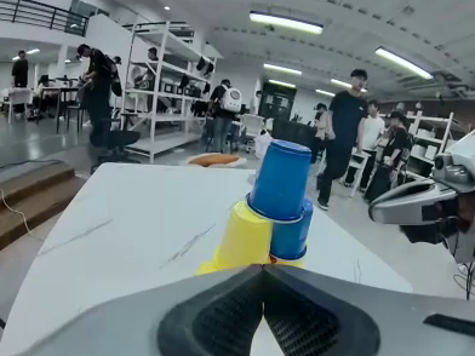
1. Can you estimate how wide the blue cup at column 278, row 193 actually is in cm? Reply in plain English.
5.3 cm
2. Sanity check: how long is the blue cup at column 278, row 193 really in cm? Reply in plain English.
8.0 cm end to end.
